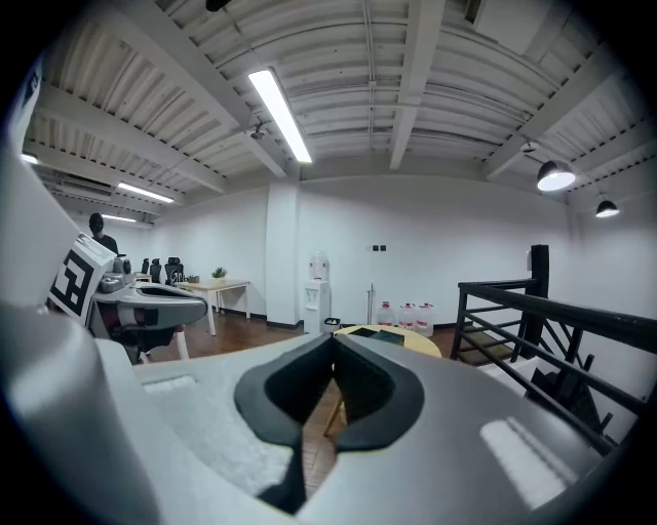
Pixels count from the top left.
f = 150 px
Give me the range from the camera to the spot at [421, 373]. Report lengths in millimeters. 63 millimeters
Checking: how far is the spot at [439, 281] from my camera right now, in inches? 82.7 inches
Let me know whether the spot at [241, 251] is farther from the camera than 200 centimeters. yep
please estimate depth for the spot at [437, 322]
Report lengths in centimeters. 211.4 centimeters
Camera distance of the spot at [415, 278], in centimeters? 217.1 centimeters
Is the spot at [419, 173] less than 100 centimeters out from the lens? nope
